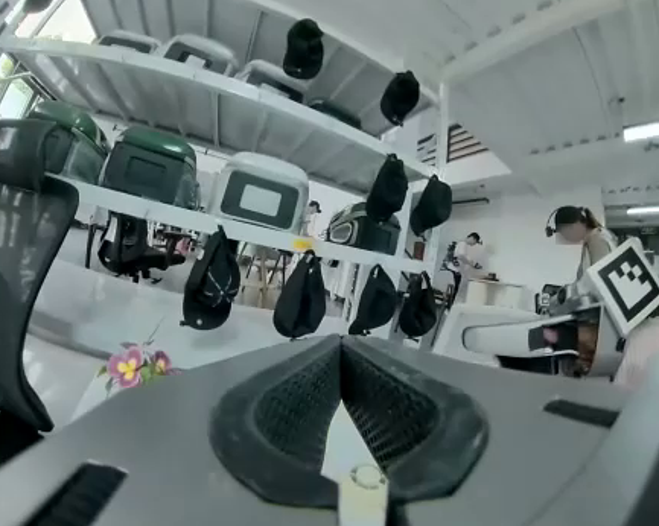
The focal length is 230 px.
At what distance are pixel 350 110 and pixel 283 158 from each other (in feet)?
1.655

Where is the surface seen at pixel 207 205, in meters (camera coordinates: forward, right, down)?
(0.668, -0.389, -0.173)

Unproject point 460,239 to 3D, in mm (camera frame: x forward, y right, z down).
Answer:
(4253, 2644, -420)

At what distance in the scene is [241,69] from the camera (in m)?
0.647

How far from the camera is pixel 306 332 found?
2.131 feet

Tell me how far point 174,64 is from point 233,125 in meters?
0.367

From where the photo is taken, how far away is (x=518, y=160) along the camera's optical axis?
241.3 centimetres

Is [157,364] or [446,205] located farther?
[446,205]

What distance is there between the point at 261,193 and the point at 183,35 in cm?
69.2

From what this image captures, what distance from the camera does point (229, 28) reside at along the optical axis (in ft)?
2.088

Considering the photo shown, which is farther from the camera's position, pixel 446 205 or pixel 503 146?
pixel 503 146

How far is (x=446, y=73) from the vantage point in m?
1.489

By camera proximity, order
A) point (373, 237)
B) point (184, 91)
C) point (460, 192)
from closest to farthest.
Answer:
point (184, 91) < point (373, 237) < point (460, 192)

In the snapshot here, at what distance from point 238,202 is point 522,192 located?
4.658 meters

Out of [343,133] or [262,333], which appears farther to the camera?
[262,333]

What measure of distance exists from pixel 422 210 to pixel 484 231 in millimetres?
3968

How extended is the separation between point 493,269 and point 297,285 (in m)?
4.307

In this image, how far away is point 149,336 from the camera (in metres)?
0.594

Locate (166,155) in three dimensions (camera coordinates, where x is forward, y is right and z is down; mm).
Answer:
(594, -525, -325)

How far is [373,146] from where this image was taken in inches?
30.00

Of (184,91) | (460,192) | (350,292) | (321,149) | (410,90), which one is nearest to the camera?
(184,91)

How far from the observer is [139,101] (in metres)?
0.648

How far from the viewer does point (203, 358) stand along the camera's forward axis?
603mm
